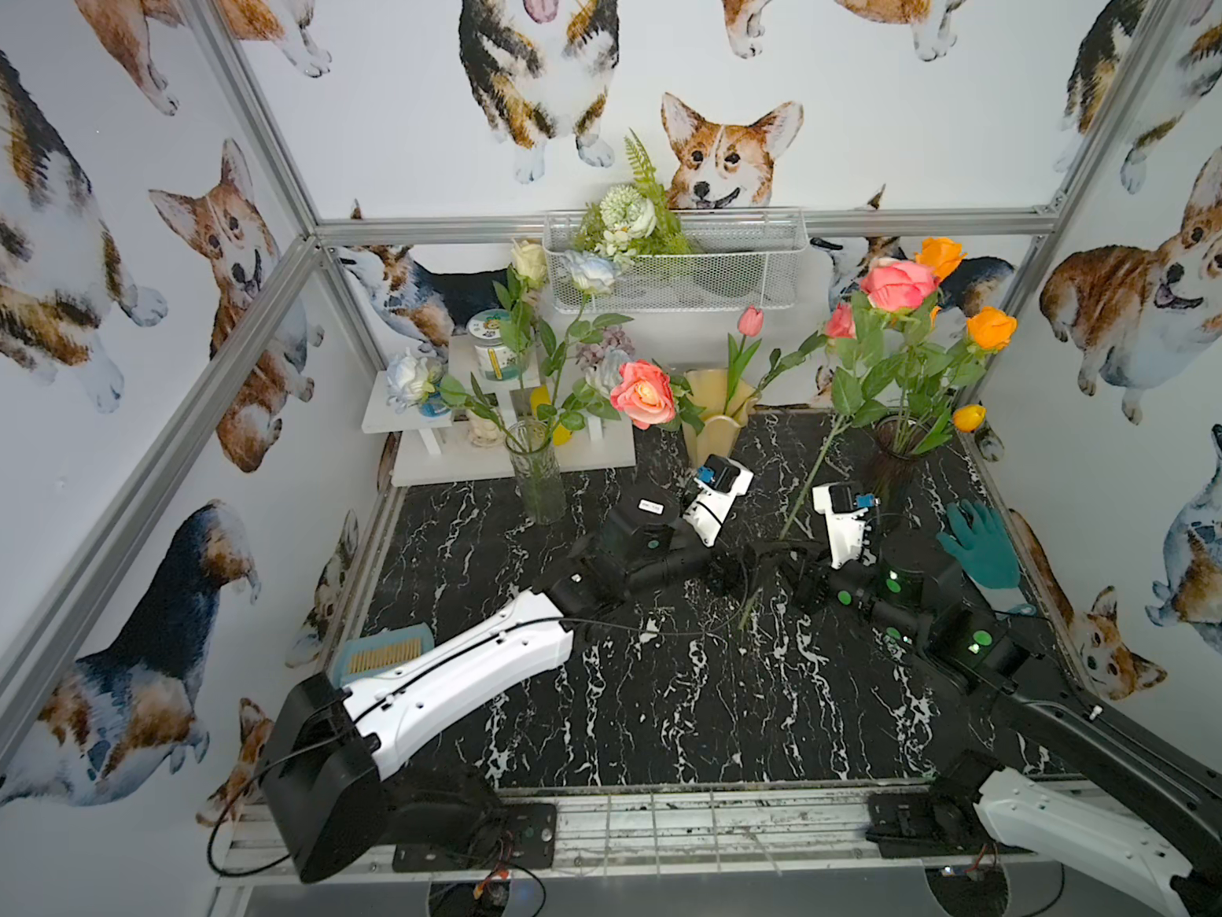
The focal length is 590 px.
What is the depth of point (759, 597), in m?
0.97
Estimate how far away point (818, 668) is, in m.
0.89
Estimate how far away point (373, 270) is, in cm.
100.9
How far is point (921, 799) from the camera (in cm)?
77.1
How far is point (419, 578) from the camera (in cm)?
99.8
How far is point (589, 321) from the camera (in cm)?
84.5
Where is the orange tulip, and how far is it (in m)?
(967, 419), 0.807 m
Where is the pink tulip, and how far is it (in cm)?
(749, 322), 90.5 cm
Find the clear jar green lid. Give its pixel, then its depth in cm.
(493, 357), 93.4 cm
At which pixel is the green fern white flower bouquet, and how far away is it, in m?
(634, 219), 0.789 m
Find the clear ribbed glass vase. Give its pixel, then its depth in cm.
(543, 495), 101.1 cm
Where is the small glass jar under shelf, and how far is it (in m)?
(480, 433), 1.180 m
